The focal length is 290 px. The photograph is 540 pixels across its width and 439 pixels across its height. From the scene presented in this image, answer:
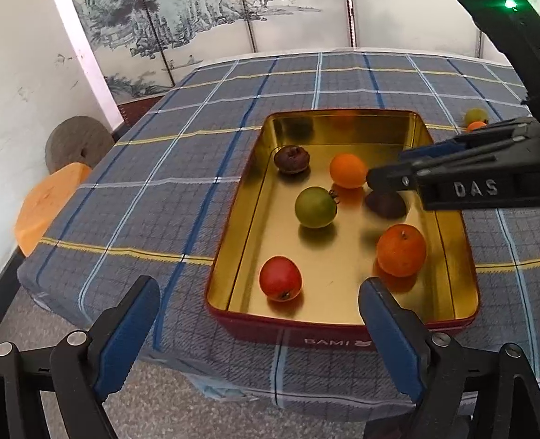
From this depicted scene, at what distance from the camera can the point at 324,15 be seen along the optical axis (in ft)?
2.70

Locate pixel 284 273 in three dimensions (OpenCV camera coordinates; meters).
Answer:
(0.010, 0.038, 0.197)

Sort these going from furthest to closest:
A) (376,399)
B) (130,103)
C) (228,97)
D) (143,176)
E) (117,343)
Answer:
1. (130,103)
2. (228,97)
3. (143,176)
4. (376,399)
5. (117,343)

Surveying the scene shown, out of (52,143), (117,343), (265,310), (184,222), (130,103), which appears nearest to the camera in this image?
(117,343)

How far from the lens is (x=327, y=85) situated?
449mm

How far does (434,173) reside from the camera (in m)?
0.11

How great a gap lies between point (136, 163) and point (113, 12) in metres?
1.31

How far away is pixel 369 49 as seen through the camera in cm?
56.6

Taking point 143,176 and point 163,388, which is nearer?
point 143,176

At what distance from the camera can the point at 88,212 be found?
13.10 inches

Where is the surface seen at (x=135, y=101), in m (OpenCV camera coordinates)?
(-0.807, -0.699, 1.476)

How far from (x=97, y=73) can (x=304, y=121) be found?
5.443 ft

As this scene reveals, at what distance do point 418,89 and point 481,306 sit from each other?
1.238 feet

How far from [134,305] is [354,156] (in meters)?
0.23

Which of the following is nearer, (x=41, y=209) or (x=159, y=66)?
(x=41, y=209)

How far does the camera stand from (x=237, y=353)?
0.627 ft

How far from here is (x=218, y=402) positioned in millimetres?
684

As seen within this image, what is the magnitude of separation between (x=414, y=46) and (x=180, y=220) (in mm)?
986

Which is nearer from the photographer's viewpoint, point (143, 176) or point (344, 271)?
point (344, 271)

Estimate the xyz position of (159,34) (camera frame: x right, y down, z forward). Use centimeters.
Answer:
(-54.1, -91.0, 111.7)

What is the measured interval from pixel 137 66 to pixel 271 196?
1469 mm

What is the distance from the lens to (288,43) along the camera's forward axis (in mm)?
1005

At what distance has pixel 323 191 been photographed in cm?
23.8
